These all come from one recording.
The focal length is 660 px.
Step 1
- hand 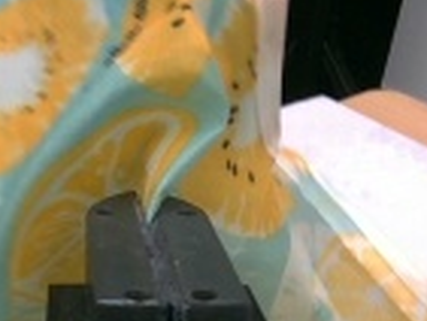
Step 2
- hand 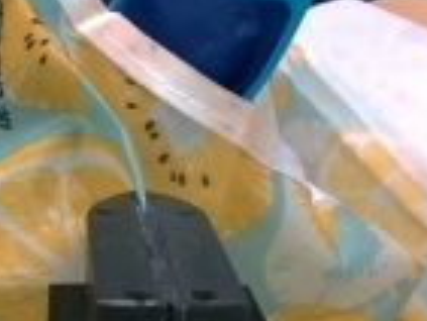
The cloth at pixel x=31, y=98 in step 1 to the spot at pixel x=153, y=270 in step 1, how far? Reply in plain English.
I get 2.4 in.
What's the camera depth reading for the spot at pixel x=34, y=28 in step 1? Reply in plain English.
About 5.6 in.
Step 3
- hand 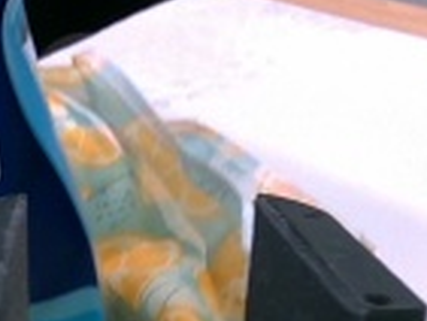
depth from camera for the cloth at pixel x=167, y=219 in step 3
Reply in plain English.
That's 9.4 in.
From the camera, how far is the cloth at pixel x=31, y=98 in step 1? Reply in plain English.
The depth is 5.3 in.
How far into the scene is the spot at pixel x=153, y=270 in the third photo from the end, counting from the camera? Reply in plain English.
Maybe 3.5 in.
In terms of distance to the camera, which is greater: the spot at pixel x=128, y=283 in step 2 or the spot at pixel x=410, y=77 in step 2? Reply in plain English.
The spot at pixel x=410, y=77 in step 2 is further.
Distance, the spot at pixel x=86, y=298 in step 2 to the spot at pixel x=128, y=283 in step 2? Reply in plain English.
It comes to 0.3 in.
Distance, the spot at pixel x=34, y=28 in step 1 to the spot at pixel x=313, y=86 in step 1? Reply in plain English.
Somewhere around 59.4 in.
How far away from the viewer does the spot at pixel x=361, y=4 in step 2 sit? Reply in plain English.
I'd estimate 23.1 in.
